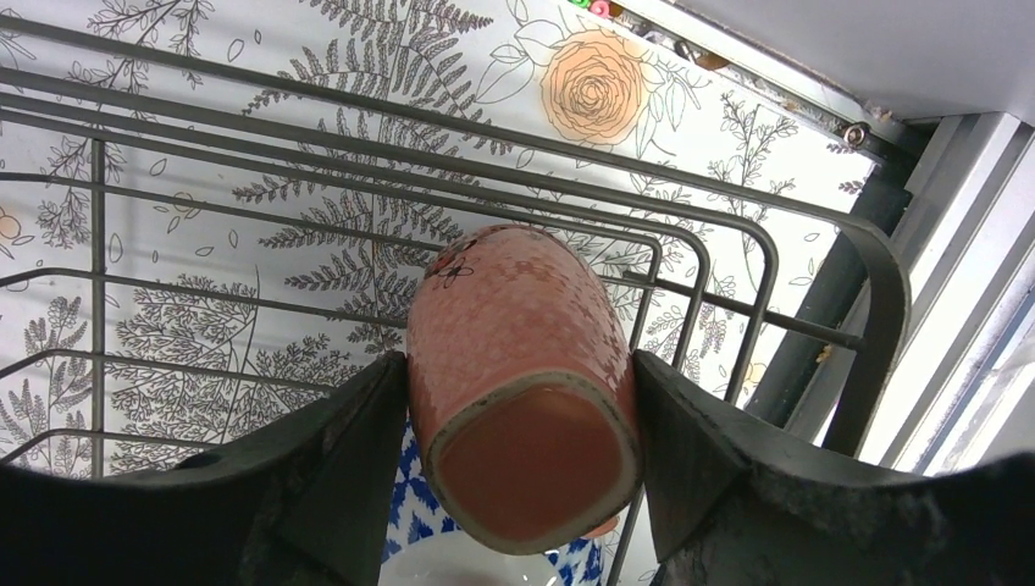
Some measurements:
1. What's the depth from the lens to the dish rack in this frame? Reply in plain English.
Around 187 millimeters.
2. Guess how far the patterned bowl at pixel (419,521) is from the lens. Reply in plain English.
The depth is 165 millimeters.
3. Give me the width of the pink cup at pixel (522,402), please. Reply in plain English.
I'd say 51 millimeters.
